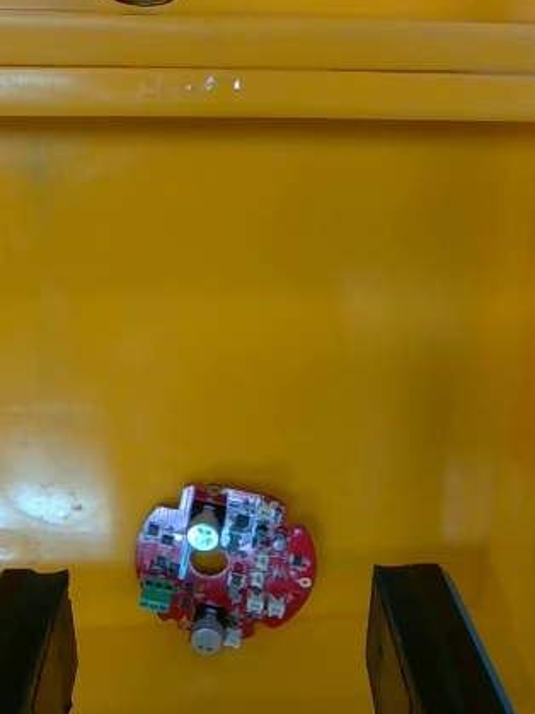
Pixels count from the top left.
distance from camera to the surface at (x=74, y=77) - 19.6 centimeters
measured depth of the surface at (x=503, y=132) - 28.6 centimeters
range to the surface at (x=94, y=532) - 34.4 centimeters
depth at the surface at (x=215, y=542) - 32.8 centimeters
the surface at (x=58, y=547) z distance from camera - 34.5 centimeters
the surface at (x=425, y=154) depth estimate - 28.6 centimeters
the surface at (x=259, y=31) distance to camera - 19.9 centimeters
